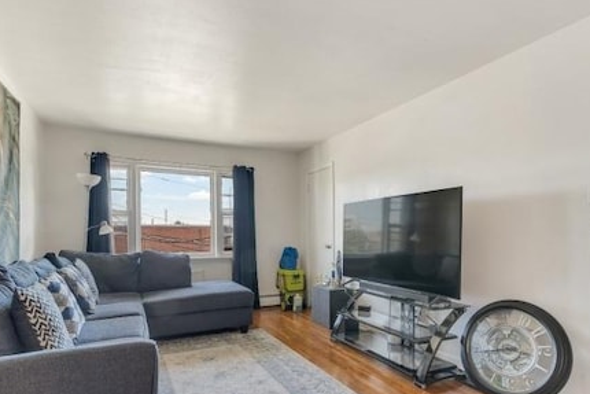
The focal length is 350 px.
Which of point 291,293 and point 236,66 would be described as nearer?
point 236,66

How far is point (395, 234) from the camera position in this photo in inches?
119

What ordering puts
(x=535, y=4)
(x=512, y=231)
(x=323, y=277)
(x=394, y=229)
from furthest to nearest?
(x=323, y=277) > (x=394, y=229) > (x=512, y=231) > (x=535, y=4)

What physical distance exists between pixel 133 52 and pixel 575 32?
110 inches

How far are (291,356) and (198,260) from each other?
2.30m

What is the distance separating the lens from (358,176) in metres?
4.20

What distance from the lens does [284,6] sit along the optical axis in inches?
81.4

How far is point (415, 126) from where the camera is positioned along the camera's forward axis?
3.45 metres

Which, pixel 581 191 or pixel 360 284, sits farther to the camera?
pixel 360 284

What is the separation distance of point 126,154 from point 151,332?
91.3 inches

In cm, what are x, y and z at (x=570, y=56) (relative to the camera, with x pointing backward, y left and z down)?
(-233, -166, -83)

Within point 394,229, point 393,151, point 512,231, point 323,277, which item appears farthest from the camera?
point 323,277

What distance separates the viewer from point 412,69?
9.42ft

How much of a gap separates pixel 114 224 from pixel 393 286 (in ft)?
11.2

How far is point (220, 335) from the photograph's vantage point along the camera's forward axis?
11.6 feet

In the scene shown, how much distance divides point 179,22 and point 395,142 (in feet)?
7.58

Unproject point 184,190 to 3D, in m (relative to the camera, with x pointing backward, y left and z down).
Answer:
(-4.88, 1.54, -0.07)

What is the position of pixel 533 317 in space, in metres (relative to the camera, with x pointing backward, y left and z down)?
(-2.25, -1.51, 0.78)

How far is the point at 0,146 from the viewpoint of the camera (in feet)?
8.63

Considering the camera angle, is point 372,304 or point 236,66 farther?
point 372,304

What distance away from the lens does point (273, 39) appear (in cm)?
240

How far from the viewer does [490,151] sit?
275 centimetres

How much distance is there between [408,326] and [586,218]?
1386mm
